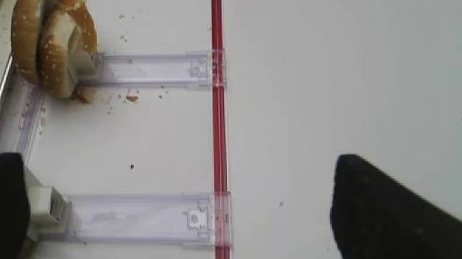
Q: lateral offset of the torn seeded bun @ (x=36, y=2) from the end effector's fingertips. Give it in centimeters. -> 11.0 centimeters to the left
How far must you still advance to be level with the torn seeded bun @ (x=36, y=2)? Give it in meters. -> 0.241 meters
